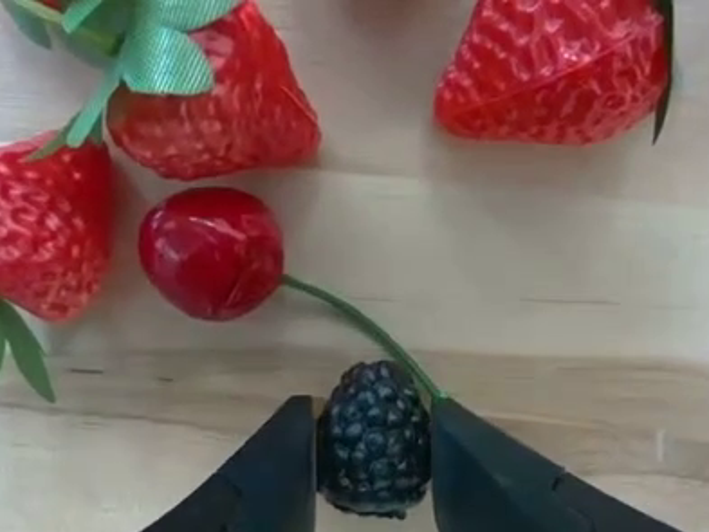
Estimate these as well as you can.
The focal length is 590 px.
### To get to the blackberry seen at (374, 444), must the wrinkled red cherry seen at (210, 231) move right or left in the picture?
Right.

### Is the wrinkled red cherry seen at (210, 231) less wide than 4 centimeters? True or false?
True.

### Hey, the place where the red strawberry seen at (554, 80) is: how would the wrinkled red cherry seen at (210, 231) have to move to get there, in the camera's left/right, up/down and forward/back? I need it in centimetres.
5 centimeters to the right / 2 centimeters up / 2 centimeters back.

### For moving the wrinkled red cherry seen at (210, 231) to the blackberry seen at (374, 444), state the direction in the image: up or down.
Down.

